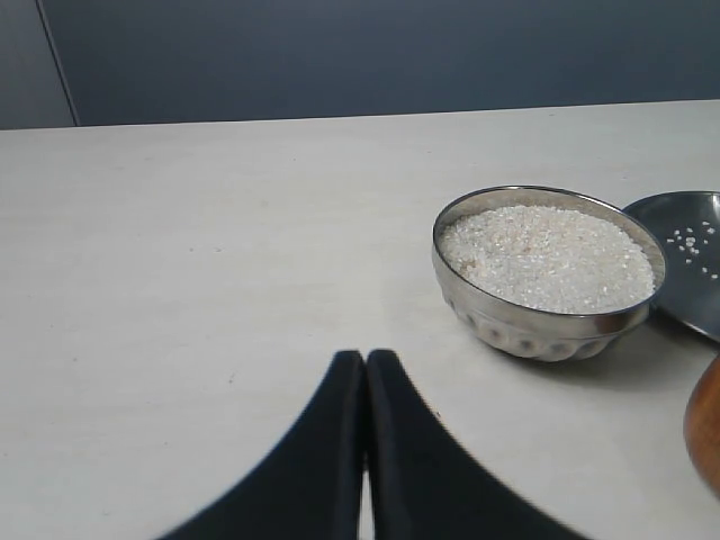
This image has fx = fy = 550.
### Left of the end effector or right of it, where's the shiny steel bowl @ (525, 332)?
Right.

### How far must the jaws travel forward to reach the level of the shiny steel bowl in cm?
Approx. 15.5 cm.

